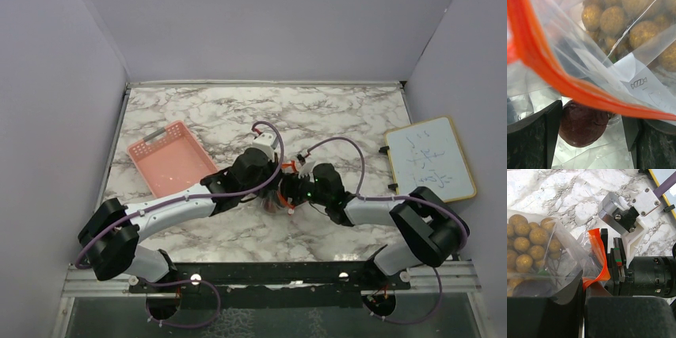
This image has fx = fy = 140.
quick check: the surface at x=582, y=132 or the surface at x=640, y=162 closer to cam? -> The surface at x=640, y=162
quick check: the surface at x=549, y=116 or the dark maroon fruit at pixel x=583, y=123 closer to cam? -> The surface at x=549, y=116
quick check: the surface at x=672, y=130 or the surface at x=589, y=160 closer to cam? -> The surface at x=672, y=130
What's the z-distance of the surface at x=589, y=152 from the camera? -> 20.6 centimetres
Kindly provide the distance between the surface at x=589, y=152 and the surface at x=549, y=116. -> 12.9 centimetres
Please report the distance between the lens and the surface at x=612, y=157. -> 18.2 centimetres
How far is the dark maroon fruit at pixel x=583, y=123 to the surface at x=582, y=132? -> 0.8 centimetres
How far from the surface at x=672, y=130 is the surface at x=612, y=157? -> 13.8 centimetres
